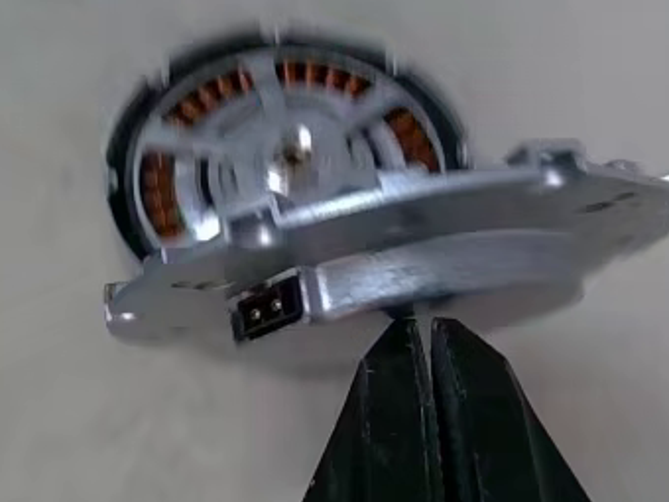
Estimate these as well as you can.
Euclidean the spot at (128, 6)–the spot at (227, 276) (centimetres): 17.4
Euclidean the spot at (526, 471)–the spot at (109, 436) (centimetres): 12.5
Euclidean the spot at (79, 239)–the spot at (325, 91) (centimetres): 7.3
